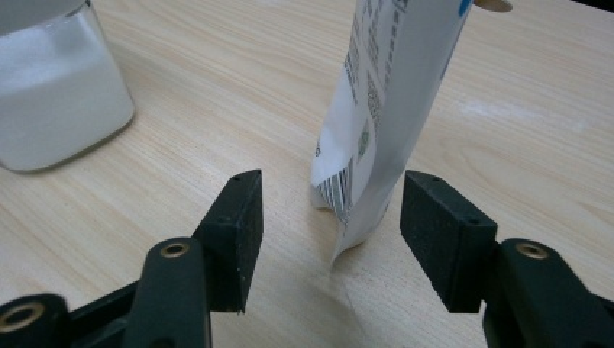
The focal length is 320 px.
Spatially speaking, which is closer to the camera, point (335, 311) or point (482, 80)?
point (335, 311)

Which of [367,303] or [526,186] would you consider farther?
[526,186]

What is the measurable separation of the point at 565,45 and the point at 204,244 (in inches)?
15.08

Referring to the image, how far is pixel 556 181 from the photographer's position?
185 mm

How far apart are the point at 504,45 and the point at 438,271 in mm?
296

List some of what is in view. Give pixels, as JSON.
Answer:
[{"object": "pouch", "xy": [384, 109]}]

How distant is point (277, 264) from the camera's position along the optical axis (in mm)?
141

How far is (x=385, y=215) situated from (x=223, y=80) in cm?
14.2

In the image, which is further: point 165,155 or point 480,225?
point 165,155

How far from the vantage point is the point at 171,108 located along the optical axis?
0.20m

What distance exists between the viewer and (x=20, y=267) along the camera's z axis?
130 mm

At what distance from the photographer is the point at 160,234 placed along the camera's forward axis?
0.473ft

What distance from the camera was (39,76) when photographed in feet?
0.43

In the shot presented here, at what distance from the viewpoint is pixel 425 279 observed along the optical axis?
0.466 feet

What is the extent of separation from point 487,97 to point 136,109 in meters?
0.24

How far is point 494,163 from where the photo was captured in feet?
0.62

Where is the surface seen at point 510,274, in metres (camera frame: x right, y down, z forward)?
(0.040, 0.020, 0.061)

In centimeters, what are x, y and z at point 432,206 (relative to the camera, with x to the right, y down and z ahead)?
(3.3, 0.9, 8.1)
